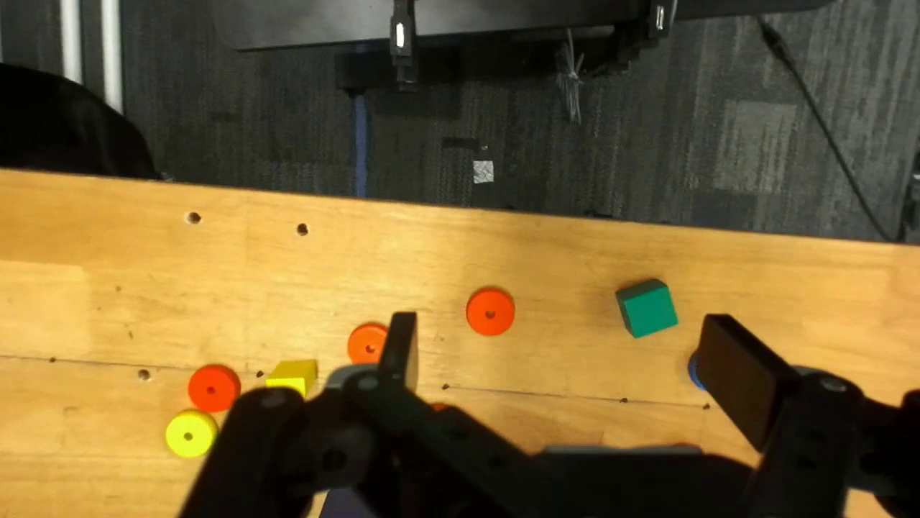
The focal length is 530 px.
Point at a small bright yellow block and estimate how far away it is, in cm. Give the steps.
Position in the image: (292, 375)
Endpoints: (275, 368), (315, 380)
Size in the image = √((315 - 275)² + (380 - 368)²) = 42 px
Real size ≈ 3.2 cm
Depth = focal length × real size / size in the image = 530 × 3.2 / 42 = 40.4 cm
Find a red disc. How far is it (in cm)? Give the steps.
Position in the image: (215, 380)
Endpoints: (187, 388), (240, 388)
Size in the image = 240 - 187 = 53 px
Real size ≈ 4.0 cm
Depth = focal length × real size / size in the image = 530 × 4.0 / 53 = 40.0 cm
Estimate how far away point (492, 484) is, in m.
0.079
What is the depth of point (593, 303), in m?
0.410
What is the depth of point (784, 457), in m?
0.084
